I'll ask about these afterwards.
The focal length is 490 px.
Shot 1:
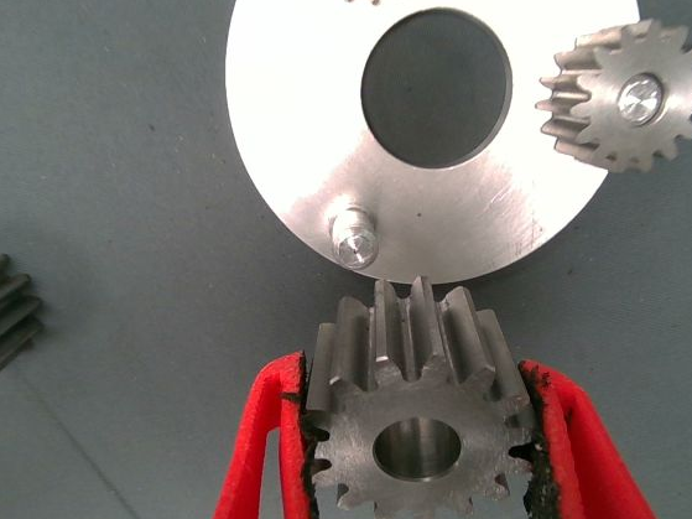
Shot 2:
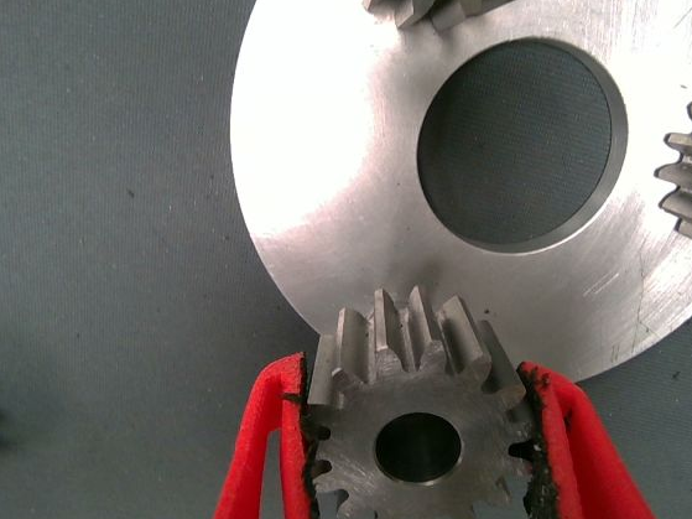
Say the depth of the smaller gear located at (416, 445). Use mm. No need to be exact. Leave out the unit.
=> 88
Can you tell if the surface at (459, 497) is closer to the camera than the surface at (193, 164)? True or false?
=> true
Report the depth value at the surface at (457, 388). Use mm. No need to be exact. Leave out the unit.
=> 78
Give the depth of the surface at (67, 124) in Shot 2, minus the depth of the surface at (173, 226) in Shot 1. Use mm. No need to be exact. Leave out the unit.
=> -61
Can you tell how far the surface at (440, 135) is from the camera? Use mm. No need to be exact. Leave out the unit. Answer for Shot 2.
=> 119
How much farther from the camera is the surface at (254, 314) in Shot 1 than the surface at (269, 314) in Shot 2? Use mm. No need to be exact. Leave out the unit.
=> 58
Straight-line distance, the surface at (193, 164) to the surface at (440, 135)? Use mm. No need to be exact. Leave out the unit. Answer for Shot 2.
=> 62
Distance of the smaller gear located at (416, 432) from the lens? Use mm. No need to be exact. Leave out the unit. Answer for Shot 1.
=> 91
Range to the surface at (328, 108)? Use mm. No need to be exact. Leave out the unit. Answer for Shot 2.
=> 112
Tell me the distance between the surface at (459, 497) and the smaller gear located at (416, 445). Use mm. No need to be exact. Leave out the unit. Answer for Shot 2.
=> 12
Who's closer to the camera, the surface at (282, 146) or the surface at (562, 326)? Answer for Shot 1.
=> surface at (282, 146)
